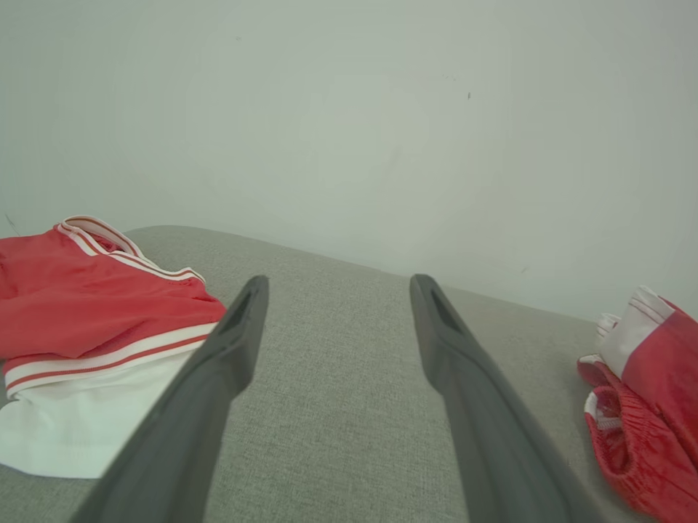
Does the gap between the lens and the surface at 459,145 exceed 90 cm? Nope.
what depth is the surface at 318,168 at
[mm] 605 mm.
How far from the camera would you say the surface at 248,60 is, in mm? 560 mm.
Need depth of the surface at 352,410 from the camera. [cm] 25.0 cm.
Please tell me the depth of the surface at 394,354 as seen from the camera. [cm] 31.2 cm.
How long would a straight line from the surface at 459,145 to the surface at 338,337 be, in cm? 39.5 cm.
